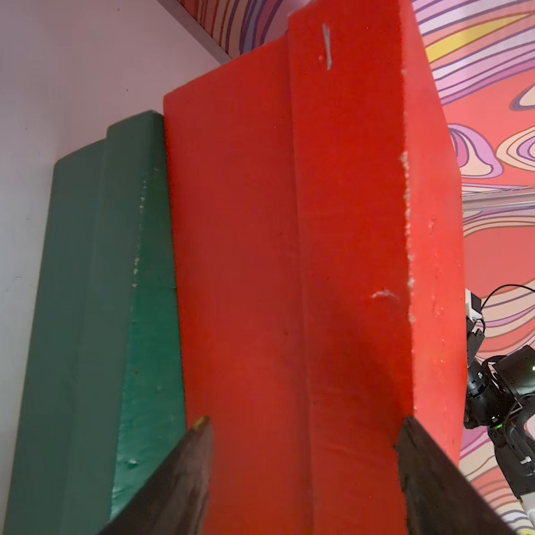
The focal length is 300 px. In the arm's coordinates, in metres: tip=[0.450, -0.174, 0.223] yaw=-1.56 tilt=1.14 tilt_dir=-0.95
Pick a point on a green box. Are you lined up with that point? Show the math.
Green box: at (95, 301)
Spot straight below the gripper: (138, 389)
Gap right in the picture ≈ -0.004 m
Gap up in the picture ≈ 0.037 m
Picture right, in the arm's axes = (cos(yaw), sin(yaw)) = (cos(-1.56), sin(-1.56)) = (0.011, -1.000)
Picture up, in the arm's axes = (-sin(yaw), cos(yaw)) = (1.000, 0.011)
Move = gap right × picture right + gap up × picture up = -0.004 × (0.011, -1.000) + 0.037 × (1.000, 0.011) = (0.037, 0.004) m
Target = tip + move = (0.450, -0.174) + (0.037, 0.004) = (0.487, -0.170) m
Length of the move = √(0.037² + 0.004²) = 0.037 m
Lined up (within 0.02 m)? 0.037 ≥ 0.02, so no
